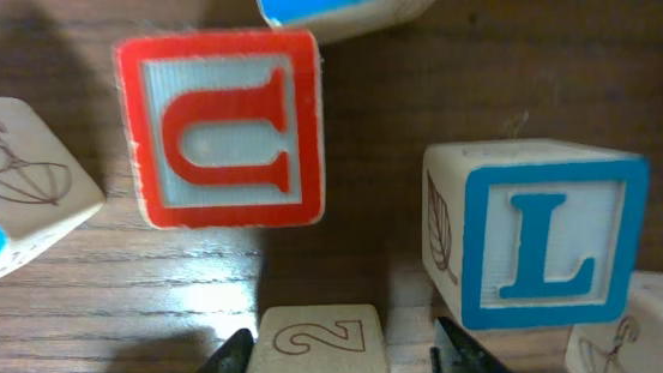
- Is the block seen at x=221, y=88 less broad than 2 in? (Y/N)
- Y
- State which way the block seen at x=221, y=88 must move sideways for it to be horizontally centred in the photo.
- right
